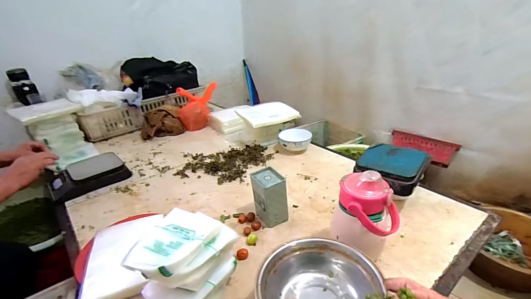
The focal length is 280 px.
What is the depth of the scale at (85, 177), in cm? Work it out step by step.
Edge pixels: (49, 189), (123, 161)
True span ≈ 25.8 cm
Span in pixels = √((123 - 49)² + (189 - 161)²) = 79 px
Depth = focal length · true span / span in pixels = 280 · 25.8 / 79 = 91.4 cm
